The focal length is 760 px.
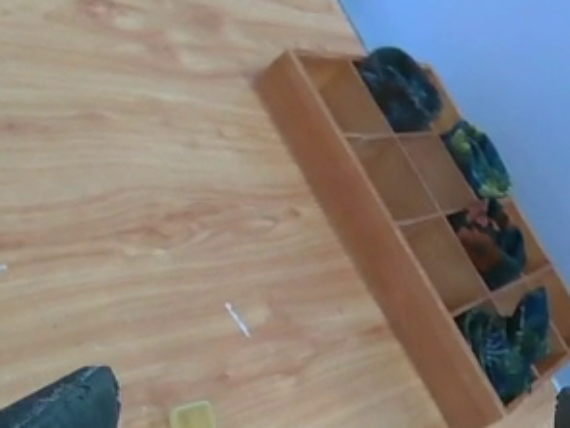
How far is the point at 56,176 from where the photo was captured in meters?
0.46

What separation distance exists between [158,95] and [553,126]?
0.46 m

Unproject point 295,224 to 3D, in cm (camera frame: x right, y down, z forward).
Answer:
(0.9, 0.9, 59.8)

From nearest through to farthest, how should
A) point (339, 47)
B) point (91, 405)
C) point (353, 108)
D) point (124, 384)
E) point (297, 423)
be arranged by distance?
point (91, 405) → point (124, 384) → point (297, 423) → point (353, 108) → point (339, 47)

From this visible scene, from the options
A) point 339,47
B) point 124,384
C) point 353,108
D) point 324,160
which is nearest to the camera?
point 124,384

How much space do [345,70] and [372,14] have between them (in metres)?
0.29

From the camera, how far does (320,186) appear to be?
0.63 meters

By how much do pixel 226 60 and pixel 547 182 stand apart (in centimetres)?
39.5

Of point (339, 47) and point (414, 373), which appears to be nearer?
point (414, 373)

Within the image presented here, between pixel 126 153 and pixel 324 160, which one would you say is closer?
pixel 126 153

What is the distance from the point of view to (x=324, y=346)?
0.54 meters

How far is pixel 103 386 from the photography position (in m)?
0.14

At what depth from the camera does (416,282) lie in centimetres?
58.9

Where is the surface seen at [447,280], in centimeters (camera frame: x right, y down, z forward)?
(14.4, 5.9, 65.6)

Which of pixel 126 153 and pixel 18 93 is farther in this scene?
pixel 126 153

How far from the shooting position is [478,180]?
2.443 ft

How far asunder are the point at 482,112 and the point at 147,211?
51.1cm

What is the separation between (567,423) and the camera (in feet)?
0.43

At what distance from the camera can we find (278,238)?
0.57m

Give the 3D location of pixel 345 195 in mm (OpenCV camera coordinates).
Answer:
(50, -14, 621)

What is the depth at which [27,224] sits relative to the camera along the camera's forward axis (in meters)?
0.43

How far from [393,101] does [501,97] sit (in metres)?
0.23

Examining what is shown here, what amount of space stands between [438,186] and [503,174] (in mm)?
103
